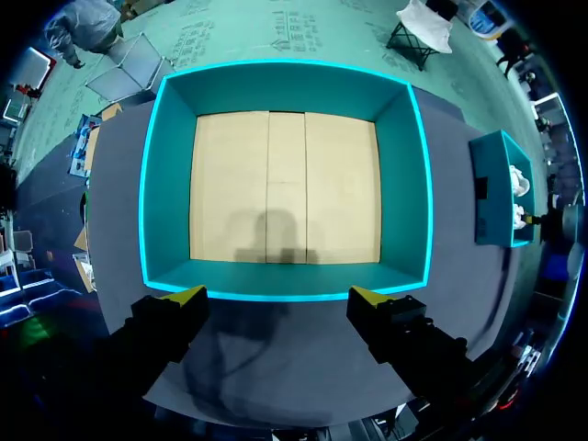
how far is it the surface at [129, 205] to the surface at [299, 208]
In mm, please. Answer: 368mm
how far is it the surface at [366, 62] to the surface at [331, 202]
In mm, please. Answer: 413mm
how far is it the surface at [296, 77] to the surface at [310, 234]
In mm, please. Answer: 256mm
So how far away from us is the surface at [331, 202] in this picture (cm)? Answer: 33.4cm
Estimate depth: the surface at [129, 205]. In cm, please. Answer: 32.2cm
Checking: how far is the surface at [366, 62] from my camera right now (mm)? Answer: 361mm
